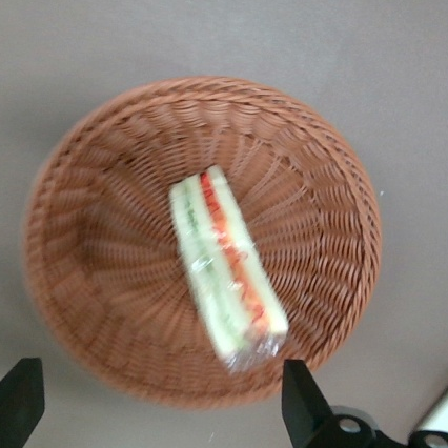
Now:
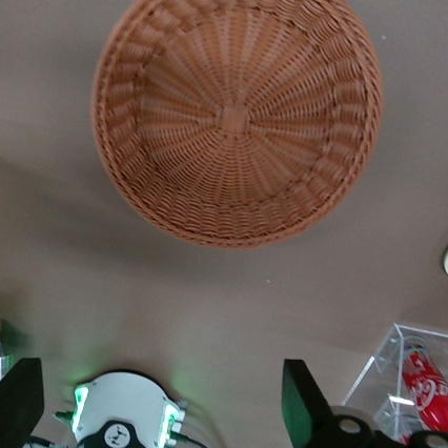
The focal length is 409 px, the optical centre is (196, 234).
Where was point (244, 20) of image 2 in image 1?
[234, 146]
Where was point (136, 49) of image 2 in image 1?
[98, 153]
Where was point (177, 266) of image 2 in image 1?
[102, 408]
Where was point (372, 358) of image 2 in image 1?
out of view
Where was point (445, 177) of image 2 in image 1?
[426, 348]
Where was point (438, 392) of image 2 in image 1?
out of view
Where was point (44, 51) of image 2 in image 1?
out of view
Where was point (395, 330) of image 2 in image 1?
out of view
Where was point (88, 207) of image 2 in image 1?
[0, 322]
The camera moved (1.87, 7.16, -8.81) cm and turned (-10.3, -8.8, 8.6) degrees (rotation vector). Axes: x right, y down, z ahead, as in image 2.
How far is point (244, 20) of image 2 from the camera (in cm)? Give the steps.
Match in image 1: (234, 146)
Lens distortion: small
With the camera's turn undone = (234, 146) rotated by (10.3, 8.8, -8.6) degrees = (282, 52)
Disparity in x = 282 - 244 = 38 px
Pixels from centre = 282 - 196 = 86 px
Depth = (focal length * move right - pixels from centre * move ahead) / disparity = (409 * 1.87 - 86 * (-8.81)) / 38 = (764.83 - (-757.66)) / 38 = 1522.49 / 38 = 40.1 cm
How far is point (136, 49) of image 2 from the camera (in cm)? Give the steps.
Match in image 1: (98, 153)
Lens distortion: small
With the camera's turn undone = (98, 153) rotated by (10.3, 8.8, -8.6) degrees = (143, 88)
Disparity in y = 88 - 49 = 39 px
Pixels from centre = 88 - 234 = -146 px
Depth = (focal length * move down - pixels from centre * move ahead) / disparity = (409 * 7.16 - (-146) * (-8.81)) / 39 = (2928.44 - 1286.26) / 39 = 1642.18 / 39 = 42.1 cm
